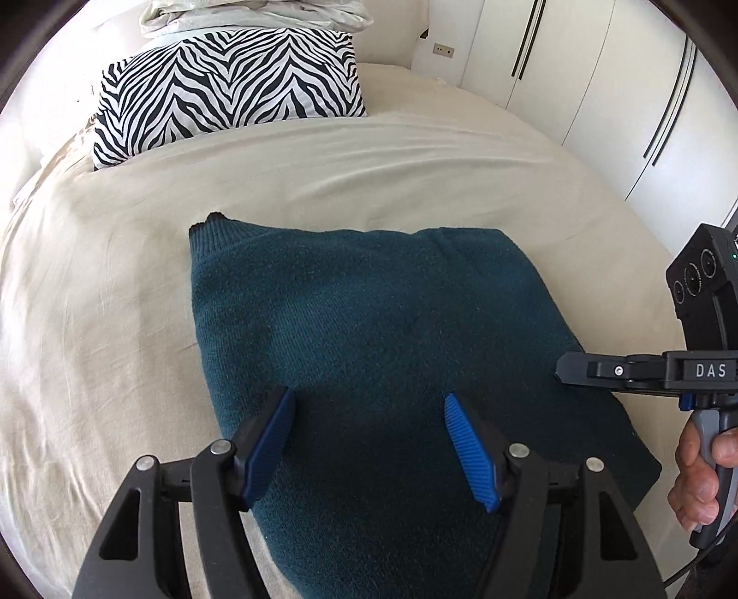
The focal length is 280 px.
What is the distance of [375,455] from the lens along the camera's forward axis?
96 millimetres

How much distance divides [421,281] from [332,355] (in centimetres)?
6.3

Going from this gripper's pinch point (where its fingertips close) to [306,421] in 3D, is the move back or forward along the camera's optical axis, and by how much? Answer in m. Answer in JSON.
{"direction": "back", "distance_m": 0.029}

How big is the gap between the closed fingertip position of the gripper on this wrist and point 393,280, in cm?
5.7

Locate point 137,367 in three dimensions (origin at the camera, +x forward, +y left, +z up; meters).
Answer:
(0.120, 0.136, -0.029)

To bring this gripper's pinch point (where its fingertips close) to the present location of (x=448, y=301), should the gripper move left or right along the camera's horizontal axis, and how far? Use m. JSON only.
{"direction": "right", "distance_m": 0.040}

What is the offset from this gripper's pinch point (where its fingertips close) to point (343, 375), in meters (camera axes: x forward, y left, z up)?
(-0.018, 0.011, 0.011)

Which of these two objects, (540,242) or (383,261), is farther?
(540,242)

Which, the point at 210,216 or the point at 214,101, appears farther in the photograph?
the point at 214,101

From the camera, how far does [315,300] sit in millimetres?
134

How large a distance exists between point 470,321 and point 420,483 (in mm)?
80

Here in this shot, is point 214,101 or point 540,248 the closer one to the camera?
point 540,248

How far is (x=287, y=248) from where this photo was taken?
14.9cm

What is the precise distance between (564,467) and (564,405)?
0.071m

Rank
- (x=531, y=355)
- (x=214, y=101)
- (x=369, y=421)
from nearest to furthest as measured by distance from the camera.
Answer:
(x=369, y=421) < (x=531, y=355) < (x=214, y=101)

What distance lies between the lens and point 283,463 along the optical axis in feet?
0.298

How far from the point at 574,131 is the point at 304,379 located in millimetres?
1770

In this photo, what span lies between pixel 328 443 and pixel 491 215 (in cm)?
25.2

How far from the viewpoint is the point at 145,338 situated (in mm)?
131

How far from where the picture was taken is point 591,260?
24.2 cm

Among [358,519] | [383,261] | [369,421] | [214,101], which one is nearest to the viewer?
[358,519]

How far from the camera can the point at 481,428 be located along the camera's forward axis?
8.0 centimetres

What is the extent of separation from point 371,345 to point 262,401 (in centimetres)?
5.2

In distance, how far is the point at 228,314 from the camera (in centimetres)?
12.4

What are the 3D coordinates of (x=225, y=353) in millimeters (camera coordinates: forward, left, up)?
(114, 65, -16)

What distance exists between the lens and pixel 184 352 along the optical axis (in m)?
0.132

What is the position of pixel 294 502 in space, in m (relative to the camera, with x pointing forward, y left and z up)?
(0.083, 0.027, -0.067)
